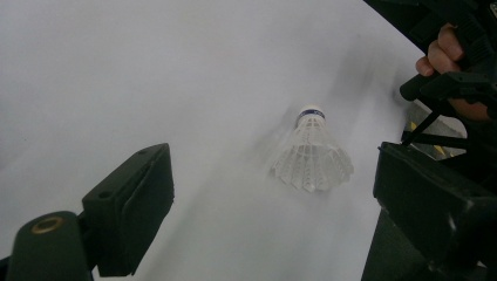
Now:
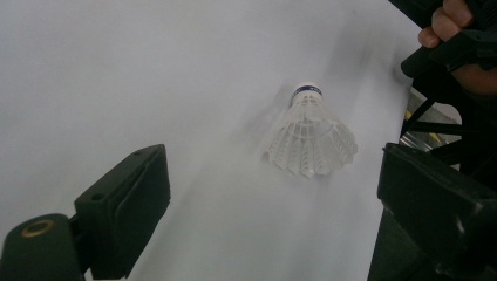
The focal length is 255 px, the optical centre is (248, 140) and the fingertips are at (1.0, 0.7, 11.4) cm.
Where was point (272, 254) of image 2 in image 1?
[273, 258]
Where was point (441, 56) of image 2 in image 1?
[429, 91]
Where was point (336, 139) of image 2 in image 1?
[336, 159]
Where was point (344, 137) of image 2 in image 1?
[342, 158]
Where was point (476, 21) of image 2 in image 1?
[466, 56]
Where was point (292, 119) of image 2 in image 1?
[296, 142]
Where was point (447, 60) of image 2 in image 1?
[434, 95]
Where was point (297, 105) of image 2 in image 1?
[301, 128]
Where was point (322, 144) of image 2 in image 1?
[323, 163]
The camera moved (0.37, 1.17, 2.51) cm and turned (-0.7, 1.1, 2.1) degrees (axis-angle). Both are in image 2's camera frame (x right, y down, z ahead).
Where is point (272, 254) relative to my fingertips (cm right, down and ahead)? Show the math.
In image 1: (273, 258)
Lens distortion: small
With the camera's turn undone = (273, 258) rotated by (0.7, -1.1, -2.1) degrees = (272, 253)
Shift in y = 253 − 254 = -1 px, too small to triangulate
Depth ≈ 17.6 cm
Right of the camera = (x − centre x) × depth / focal length = (272 − 248) × 17.6 / 255 = 1.7 cm
Down from the camera = (y − centre y) × depth / focal length = (254 − 140) × 17.6 / 255 = 7.9 cm
Offset = (right, down, depth) − fingertips = (1.7, 7.9, 17.6) − (1.0, 0.7, 11.4) = (0.7, 7.2, 6.2) cm
Between the fingers? no
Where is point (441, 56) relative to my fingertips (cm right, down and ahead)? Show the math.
In image 1: (429, 91)
Lens distortion: small
With the camera's turn undone = (429, 91) rotated by (0.7, -1.1, -2.1) degrees = (420, 82)
Shift in y = 82 − 56 = 26 px
Pixels from centre = 82 − 140 = -58 px
Depth = (focal length × move down − pixels from centre × move ahead) / shift = (255 × 1.17 − (-58) × 2.51) / 26 = (298.35 − (-145.58)) / 26 = 443.93 / 26 = 17.1 cm
Right of the camera = (x − centre x) × depth / focal length = (441 − 248) × 17.1 / 255 = 12.9 cm
Down from the camera = (y − centre y) × depth / focal length = (56 − 140) × 17.1 / 255 = -5.6 cm
Offset = (right, down, depth) − fingertips = (12.9, -5.6, 17.1) − (1.0, 0.7, 11.4) = (11.9, -6.3, 5.7) cm
Between the fingers? no
